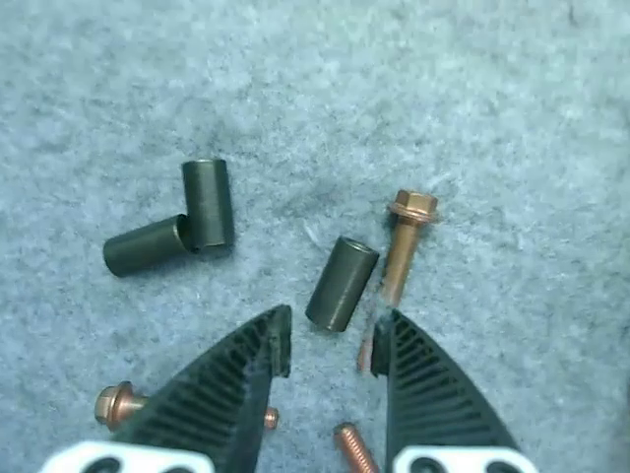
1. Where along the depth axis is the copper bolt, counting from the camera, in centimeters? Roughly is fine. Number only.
17
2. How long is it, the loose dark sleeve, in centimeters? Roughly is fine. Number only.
4
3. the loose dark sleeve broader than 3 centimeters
no
